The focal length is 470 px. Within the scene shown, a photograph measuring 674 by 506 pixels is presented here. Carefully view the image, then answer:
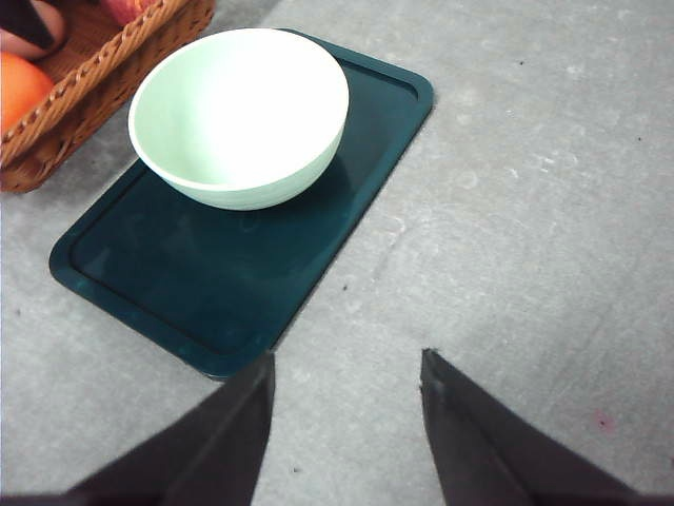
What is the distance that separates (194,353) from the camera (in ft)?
0.898

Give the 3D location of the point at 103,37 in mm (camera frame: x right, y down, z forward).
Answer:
(-210, -186, 415)

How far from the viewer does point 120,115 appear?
1.242ft

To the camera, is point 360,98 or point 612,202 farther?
point 360,98

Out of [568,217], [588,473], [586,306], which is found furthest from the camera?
[568,217]

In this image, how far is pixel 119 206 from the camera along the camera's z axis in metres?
0.332

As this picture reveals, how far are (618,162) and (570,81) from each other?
82 mm

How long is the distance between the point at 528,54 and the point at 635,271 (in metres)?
0.199

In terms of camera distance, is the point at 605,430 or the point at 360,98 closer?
the point at 605,430

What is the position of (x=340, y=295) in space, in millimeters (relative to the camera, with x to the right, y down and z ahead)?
(-3, 27, 296)

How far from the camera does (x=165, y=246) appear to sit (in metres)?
0.315

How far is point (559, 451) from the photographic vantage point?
0.254 feet

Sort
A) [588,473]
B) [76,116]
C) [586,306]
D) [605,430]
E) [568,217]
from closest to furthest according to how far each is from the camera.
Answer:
1. [588,473]
2. [605,430]
3. [586,306]
4. [568,217]
5. [76,116]

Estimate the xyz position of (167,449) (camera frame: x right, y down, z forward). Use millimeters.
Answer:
(-29, 32, 79)

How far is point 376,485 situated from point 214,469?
0.188m

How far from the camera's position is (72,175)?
35.2 cm

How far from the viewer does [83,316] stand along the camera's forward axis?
29.7cm

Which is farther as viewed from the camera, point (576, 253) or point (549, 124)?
point (549, 124)

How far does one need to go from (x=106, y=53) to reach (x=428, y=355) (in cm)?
31.5

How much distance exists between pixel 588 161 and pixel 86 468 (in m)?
0.365

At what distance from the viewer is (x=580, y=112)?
1.172ft

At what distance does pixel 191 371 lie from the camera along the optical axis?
0.908 ft

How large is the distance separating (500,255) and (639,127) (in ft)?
0.506
